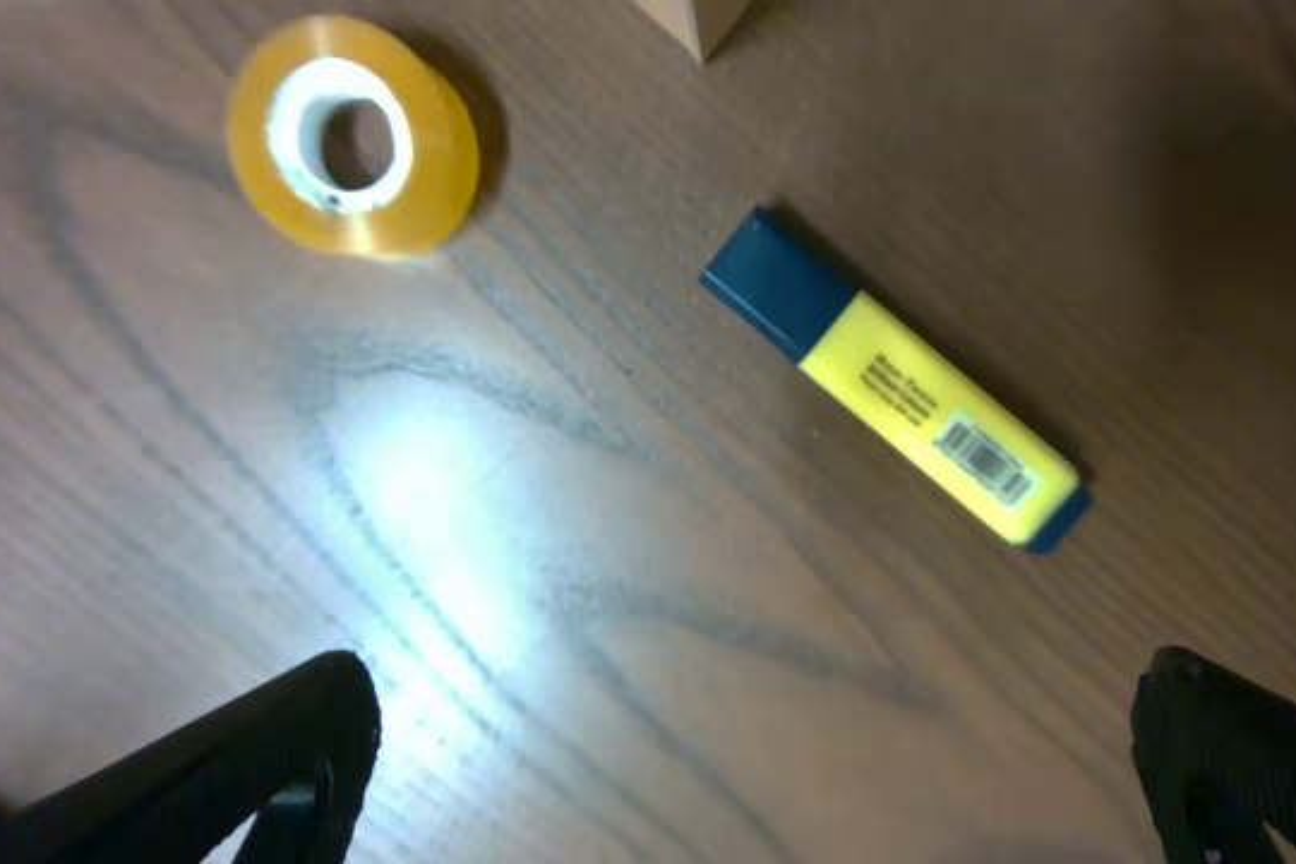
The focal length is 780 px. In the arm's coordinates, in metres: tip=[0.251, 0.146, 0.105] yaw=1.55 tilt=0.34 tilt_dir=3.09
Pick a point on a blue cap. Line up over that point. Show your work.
Blue cap: pixel (790, 296)
Spot straight below the gripper: (745, 517)
Offset right in the picture ≈ 0.011 m
Offset up in the picture ≈ 0.059 m
Picture right, in the arm's axes = (cos(yaw), sin(yaw)) = (cos(1.55), sin(1.55)) = (0.021, 1.000)
Picture up, in the arm's axes = (-sin(yaw), cos(yaw)) = (-1.000, 0.021)
Move = offset right × picture right + offset up × picture up = 0.011 × (0.021, 1.000) + 0.059 × (-1.000, 0.021) = (-0.059, 0.012) m
New position = tip + move = (0.251, 0.146) + (-0.059, 0.012) = (0.192, 0.158) m
Length of the move = √((-0.059)² + 0.012²) = 0.060 m
Lined up already (within 0.02 m)? 0.060 ≥ 0.02, so no
